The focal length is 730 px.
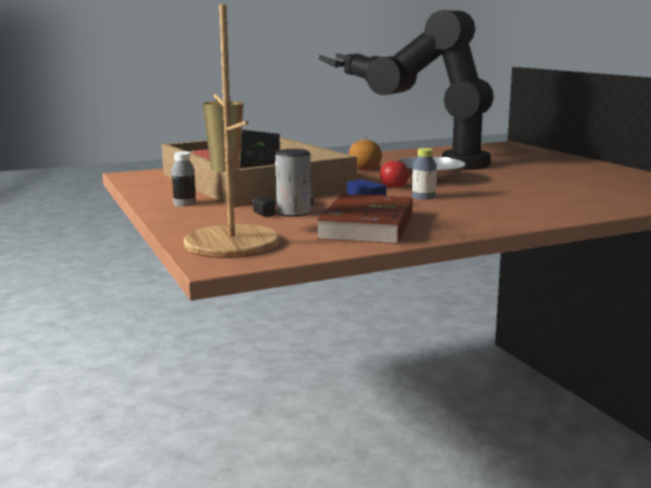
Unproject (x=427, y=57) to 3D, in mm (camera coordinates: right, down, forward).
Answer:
(254, -467, 1811)

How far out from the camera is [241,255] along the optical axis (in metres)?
1.152

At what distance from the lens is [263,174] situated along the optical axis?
148.6 centimetres

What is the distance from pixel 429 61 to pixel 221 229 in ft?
2.744

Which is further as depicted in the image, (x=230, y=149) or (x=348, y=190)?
(x=348, y=190)

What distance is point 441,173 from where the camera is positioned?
5.386 feet

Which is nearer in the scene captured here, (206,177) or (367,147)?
(206,177)

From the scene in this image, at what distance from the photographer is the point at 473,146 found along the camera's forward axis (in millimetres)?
1842

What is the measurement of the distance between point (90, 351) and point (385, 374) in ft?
3.254

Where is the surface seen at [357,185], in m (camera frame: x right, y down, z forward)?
(0.065, -0.118, 1.467)

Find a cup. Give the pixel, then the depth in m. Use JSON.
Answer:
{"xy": [218, 134], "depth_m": 1.213}

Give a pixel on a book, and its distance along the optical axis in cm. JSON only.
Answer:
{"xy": [366, 218], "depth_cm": 125.1}

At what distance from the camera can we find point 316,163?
5.072 ft

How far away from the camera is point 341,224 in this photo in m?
1.237

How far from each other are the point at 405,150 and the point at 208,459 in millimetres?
1001

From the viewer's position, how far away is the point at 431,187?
152.1 centimetres

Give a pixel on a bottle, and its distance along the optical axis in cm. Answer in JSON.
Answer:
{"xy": [183, 181], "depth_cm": 146.0}

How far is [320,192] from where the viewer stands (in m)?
1.570

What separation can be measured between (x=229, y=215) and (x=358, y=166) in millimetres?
662
